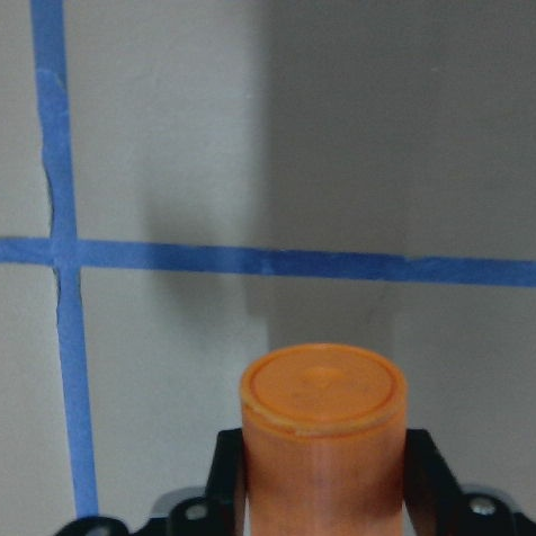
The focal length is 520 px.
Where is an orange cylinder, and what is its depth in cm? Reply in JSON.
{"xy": [321, 404], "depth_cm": 13.2}
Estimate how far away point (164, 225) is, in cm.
18.1
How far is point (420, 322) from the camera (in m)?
0.193
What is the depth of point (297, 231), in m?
0.182
